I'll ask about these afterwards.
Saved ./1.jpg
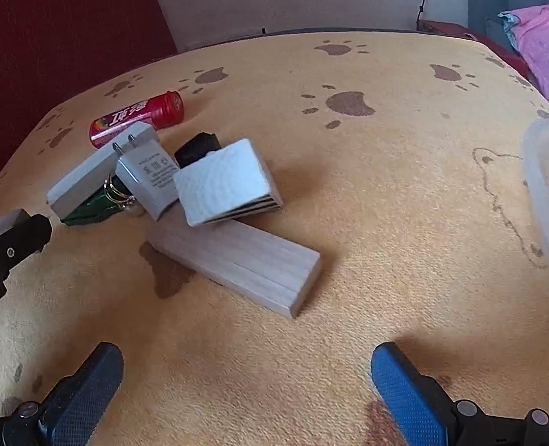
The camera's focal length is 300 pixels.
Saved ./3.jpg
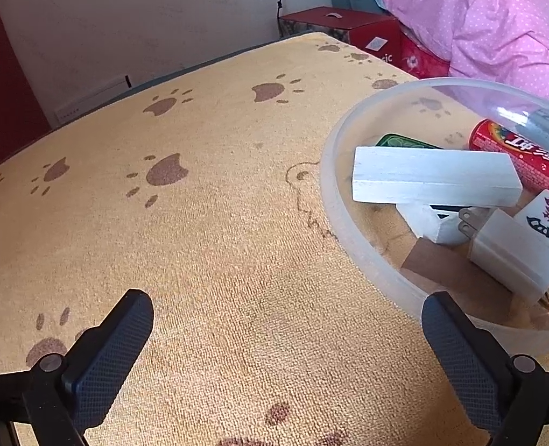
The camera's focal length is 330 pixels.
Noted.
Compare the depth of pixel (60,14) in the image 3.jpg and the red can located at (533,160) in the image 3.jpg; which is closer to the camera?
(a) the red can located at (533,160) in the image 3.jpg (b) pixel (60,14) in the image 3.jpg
a
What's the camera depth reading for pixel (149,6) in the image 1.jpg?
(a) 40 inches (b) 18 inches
a
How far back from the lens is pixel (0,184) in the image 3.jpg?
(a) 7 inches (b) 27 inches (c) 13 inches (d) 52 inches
c
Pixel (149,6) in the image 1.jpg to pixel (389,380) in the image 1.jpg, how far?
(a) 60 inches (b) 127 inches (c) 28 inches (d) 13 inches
a
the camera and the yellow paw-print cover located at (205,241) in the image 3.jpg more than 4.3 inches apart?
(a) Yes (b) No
a
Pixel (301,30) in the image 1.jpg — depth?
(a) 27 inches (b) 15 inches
b
